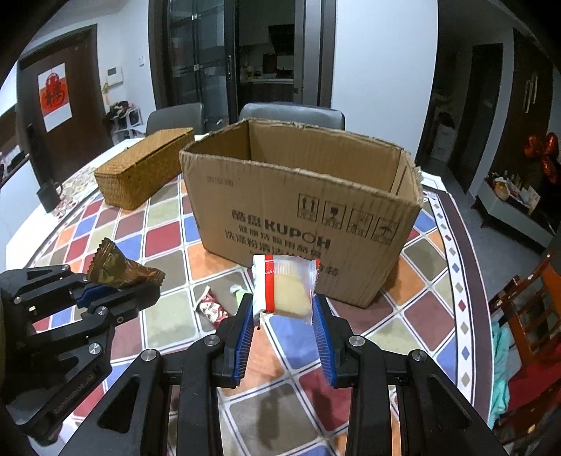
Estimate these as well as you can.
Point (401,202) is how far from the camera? 0.133 metres.
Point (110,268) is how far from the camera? 0.098 metres.
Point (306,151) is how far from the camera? 0.286 metres.
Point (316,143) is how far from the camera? 0.273 metres.
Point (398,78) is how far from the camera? 0.834 metres.
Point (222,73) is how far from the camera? 1.253 metres.
